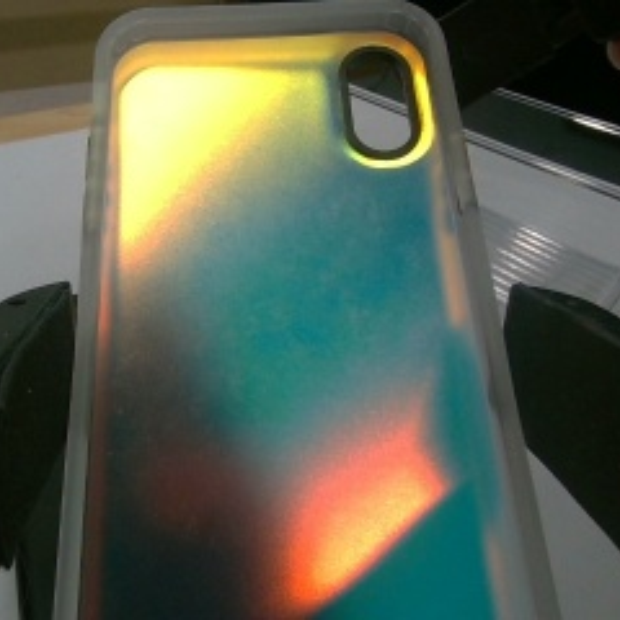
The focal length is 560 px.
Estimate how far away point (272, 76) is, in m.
0.102
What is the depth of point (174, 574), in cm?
8.0
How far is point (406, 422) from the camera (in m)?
0.084
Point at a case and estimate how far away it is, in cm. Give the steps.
Position in the image: (300, 484)
Edge pixels: (81, 311), (494, 311)
Size in pixels = 494 - 81 = 413 px
Actual size ≈ 6.6 cm
Depth = focal length * actual size / size in pixels = 560 * 6.6 / 413 = 8.9 cm
